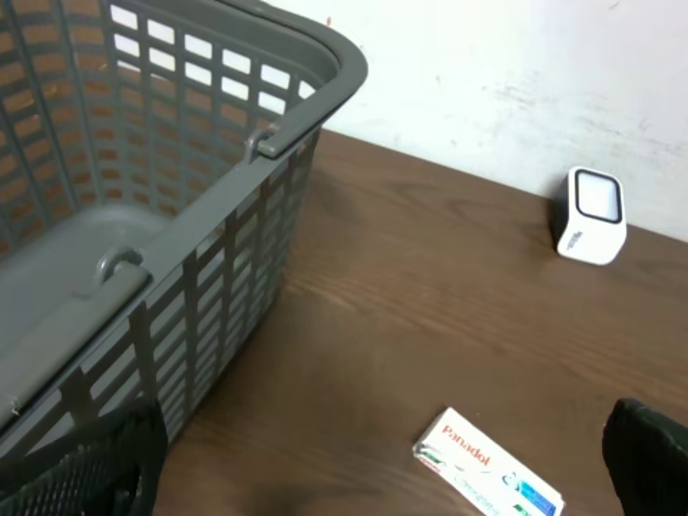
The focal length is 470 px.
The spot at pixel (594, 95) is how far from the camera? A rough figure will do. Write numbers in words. Sixty-two centimetres.
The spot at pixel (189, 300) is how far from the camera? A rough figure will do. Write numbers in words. Twenty-five centimetres.
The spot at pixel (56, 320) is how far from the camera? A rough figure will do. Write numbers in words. Fifteen centimetres.
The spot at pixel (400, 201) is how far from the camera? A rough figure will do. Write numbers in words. Sixty-seven centimetres.
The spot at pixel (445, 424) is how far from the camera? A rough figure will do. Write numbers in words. Forty-one centimetres.
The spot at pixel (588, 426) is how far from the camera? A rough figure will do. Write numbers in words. Forty-six centimetres.
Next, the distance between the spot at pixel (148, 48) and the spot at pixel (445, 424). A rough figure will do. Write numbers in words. Forty-one centimetres.
